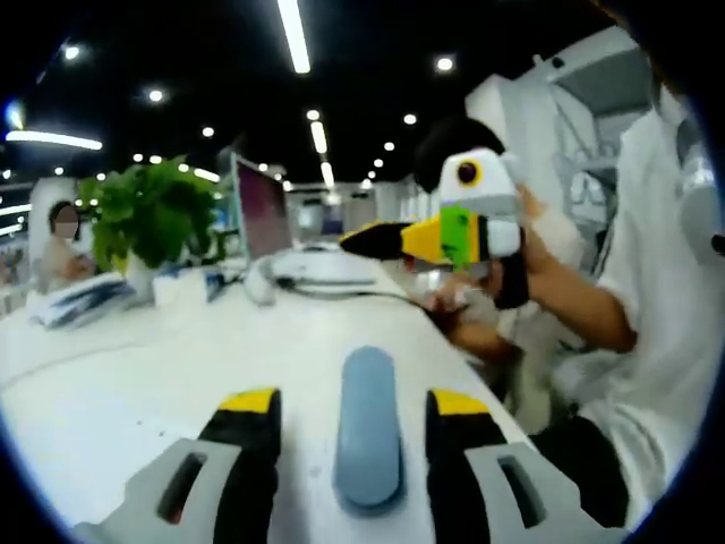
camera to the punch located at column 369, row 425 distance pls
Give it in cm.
approximately 6.9 centimeters

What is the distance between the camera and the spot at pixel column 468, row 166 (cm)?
approximately 19.0 centimeters

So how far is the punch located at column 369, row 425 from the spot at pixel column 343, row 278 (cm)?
approximately 37.6 centimeters

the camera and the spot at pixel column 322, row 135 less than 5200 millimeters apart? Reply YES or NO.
YES

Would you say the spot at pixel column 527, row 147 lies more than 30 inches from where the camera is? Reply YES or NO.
YES

